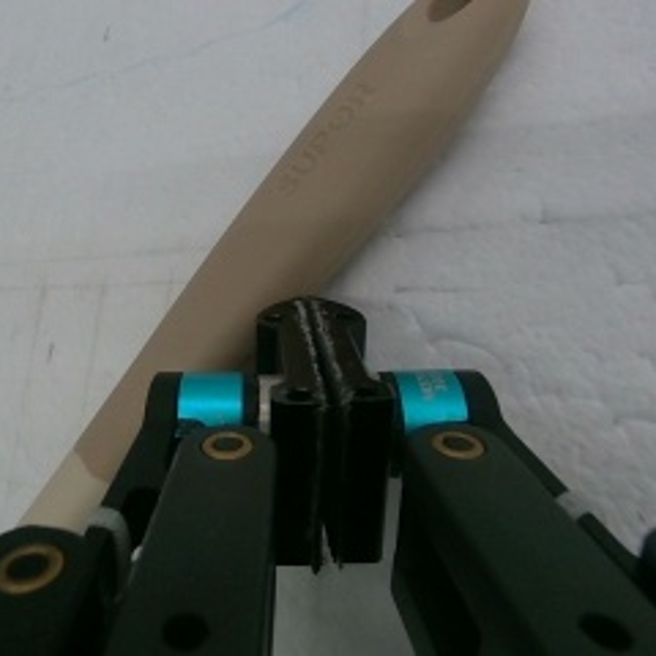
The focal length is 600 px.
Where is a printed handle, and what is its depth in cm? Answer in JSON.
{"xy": [321, 176], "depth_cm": 9.6}
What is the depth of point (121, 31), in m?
0.158
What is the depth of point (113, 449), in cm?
10.3
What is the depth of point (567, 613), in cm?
4.5
